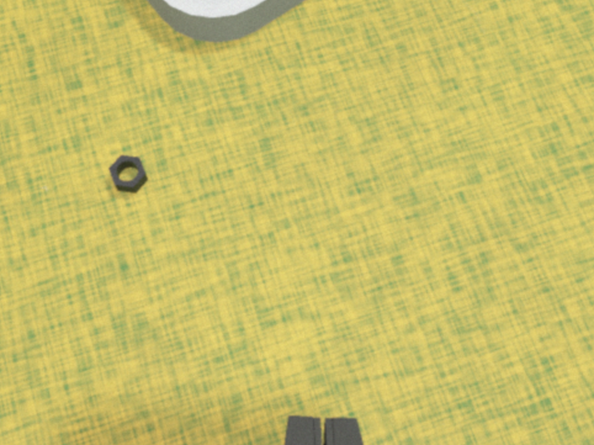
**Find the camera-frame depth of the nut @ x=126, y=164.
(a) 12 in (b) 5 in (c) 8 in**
(a) 12 in

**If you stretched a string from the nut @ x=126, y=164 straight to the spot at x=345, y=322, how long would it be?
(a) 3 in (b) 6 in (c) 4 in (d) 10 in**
(c) 4 in

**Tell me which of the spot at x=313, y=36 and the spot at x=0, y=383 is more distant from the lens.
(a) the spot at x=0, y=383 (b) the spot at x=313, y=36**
(b) the spot at x=313, y=36

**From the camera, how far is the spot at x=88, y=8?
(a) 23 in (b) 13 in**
(b) 13 in

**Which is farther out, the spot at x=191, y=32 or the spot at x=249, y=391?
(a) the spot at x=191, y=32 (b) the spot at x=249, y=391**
(a) the spot at x=191, y=32

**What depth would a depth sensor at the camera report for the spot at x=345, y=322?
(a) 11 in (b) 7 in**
(a) 11 in

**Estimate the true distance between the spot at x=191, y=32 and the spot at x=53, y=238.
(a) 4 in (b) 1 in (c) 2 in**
(a) 4 in

